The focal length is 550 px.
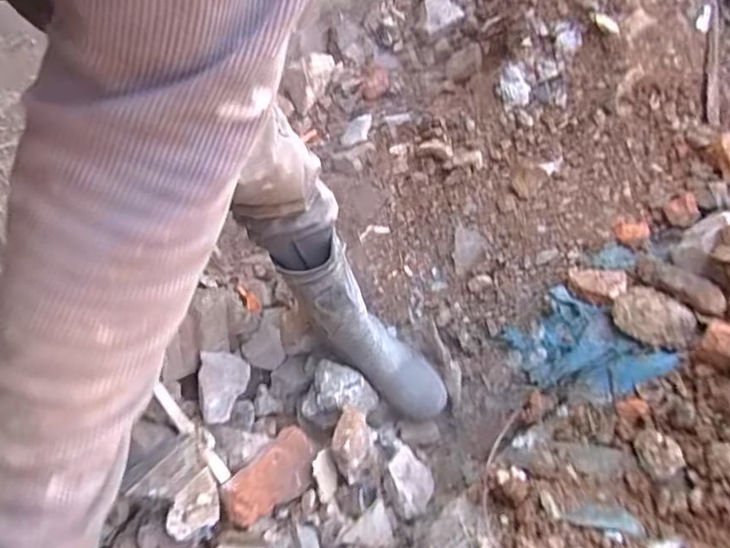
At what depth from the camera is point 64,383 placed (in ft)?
0.905

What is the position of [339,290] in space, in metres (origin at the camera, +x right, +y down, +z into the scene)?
(-0.036, 0.025, 0.794)

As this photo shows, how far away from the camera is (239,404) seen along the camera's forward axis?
940 mm

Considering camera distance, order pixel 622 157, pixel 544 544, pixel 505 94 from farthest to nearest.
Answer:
1. pixel 505 94
2. pixel 622 157
3. pixel 544 544

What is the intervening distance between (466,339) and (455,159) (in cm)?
34.6

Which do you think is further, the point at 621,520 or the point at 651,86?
the point at 651,86

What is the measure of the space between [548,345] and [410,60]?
85.1 centimetres

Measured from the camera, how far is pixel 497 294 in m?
0.928

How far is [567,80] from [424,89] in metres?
0.365

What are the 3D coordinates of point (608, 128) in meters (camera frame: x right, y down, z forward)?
(0.441, -0.262, 0.983)

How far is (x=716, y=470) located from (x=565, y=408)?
0.197 meters

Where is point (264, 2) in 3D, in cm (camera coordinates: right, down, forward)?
(-4.1, -11.0, 22.8)

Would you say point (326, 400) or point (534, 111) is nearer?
point (326, 400)

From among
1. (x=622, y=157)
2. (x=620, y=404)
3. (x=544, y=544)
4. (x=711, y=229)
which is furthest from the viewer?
(x=622, y=157)

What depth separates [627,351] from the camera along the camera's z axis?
0.769 m

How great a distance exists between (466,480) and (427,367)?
19.1 cm

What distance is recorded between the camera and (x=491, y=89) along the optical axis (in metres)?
1.077

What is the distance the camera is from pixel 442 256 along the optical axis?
100.5cm

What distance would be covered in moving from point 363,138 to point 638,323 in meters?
0.664

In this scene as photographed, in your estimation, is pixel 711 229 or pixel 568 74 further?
pixel 568 74

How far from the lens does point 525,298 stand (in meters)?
0.895

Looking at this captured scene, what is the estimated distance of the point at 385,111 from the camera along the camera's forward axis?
48.04 inches

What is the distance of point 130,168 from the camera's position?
26.1cm
